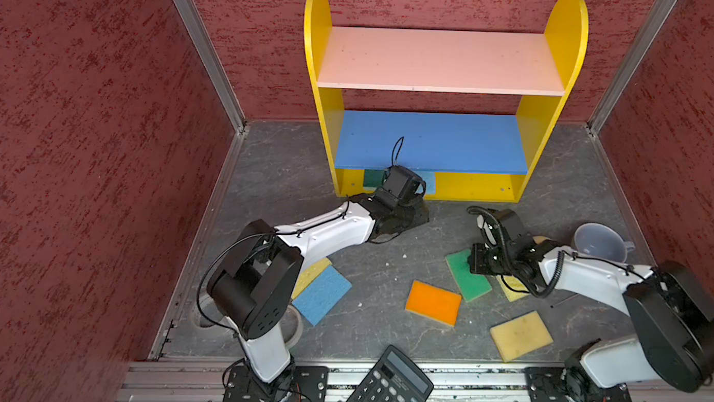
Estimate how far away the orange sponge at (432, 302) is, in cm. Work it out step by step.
True size ≈ 12.2 cm
Edges: (407, 294), (458, 311)
Size in pixels = sqrt((458 - 407)^2 + (311 - 294)^2) = 54 px
Focal length ≈ 370 px
Depth = focal length * true size / size in pixels = 370 * 12.2 / 54 = 83.6 cm
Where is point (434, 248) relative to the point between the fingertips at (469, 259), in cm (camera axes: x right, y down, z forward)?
-8.3, -1.9, 3.4
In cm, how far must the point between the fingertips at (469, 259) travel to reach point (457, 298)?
10.1
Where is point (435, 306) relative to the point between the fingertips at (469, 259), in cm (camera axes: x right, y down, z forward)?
-8.9, 8.8, -6.6
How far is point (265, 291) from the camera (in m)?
0.463
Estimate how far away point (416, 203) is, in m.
0.821
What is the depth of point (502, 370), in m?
0.785
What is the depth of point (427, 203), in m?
1.039
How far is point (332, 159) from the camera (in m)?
0.919
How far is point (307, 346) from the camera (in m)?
0.805
